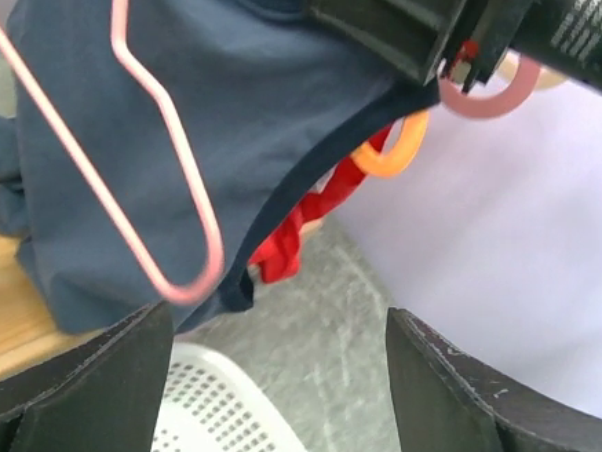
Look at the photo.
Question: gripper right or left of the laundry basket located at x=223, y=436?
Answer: right

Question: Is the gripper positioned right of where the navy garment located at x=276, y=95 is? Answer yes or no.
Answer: yes

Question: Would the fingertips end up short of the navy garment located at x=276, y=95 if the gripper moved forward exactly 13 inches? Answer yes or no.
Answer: no

